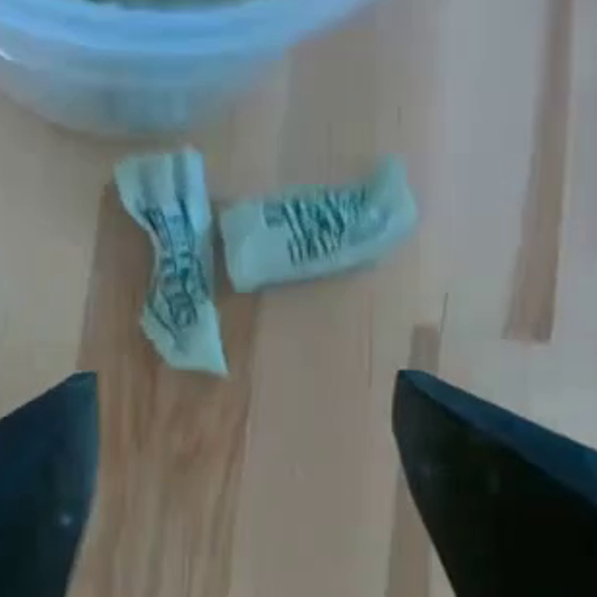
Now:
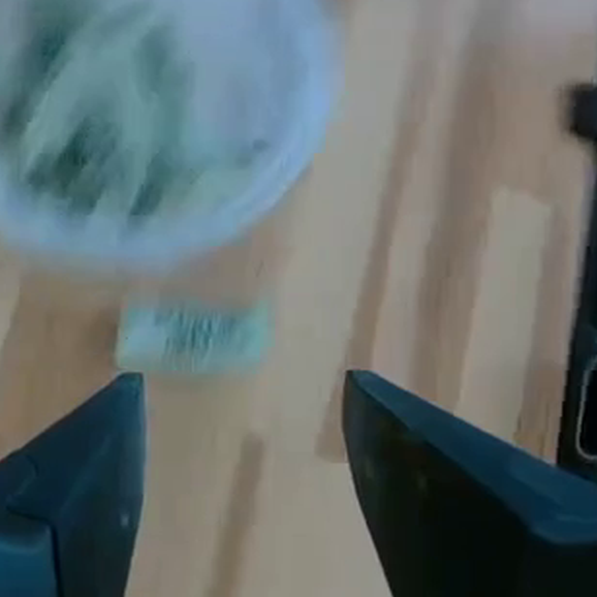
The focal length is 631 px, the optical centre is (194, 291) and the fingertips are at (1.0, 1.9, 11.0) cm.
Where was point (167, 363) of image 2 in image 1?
[297, 267]
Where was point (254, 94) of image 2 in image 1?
out of view
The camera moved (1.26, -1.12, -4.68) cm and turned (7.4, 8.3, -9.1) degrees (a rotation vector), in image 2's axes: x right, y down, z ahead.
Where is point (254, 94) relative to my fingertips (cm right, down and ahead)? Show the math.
In image 1: out of view, so can't triangulate
Depth ~ 16.9 cm
Right of the camera = (x - centre x) * depth / focal length = (254 - 194) * 16.9 / 631 = 1.6 cm
Down from the camera = (y - centre y) * depth / focal length = (94 - 291) * 16.9 / 631 = -5.3 cm
From the fingertips = (right, down, depth) - fingertips = (1.6, -5.3, 16.9) - (1.0, 1.9, 11.0) = (0.6, -7.2, 5.9) cm
If I closed now, would that point be between the fingertips? no
